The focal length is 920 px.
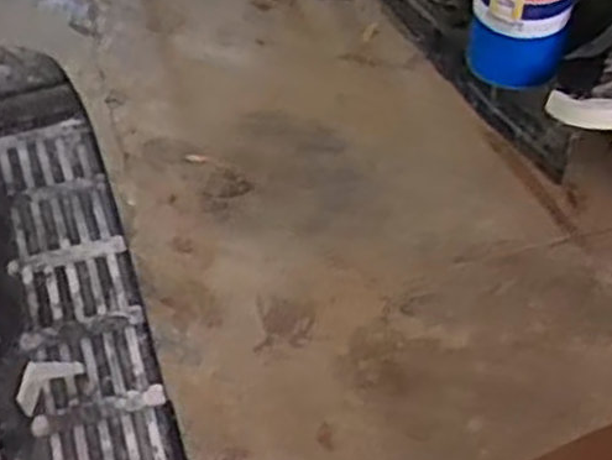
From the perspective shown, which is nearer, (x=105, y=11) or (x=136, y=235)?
(x=136, y=235)

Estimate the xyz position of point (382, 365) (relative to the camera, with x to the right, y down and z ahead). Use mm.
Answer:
(151, 266, 1804)

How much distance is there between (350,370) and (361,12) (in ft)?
3.662

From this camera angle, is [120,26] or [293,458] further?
[120,26]

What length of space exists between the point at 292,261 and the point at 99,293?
3.386 feet

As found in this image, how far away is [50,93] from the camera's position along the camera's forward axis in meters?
1.107

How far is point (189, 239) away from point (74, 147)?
970mm

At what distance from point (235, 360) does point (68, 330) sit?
89.9cm

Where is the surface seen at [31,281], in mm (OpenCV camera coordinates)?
(-279, 52, 944)

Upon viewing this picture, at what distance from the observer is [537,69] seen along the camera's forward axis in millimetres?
1645

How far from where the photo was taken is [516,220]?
2009 mm

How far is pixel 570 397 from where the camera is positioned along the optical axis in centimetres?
177.7

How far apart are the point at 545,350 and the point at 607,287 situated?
0.767 ft

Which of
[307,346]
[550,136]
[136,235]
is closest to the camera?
[550,136]

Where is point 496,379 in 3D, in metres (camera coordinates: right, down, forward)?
(0.372, 0.291, 1.789)

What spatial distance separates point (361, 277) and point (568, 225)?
0.495 m

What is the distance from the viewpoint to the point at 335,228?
2.032 metres

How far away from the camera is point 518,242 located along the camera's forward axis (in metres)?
1.949

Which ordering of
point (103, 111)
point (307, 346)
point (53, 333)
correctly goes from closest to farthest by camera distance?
point (53, 333) < point (307, 346) < point (103, 111)

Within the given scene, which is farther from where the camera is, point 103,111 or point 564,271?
point 103,111

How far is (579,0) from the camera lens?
5.108ft

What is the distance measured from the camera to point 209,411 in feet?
5.688

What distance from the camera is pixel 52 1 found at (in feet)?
8.803
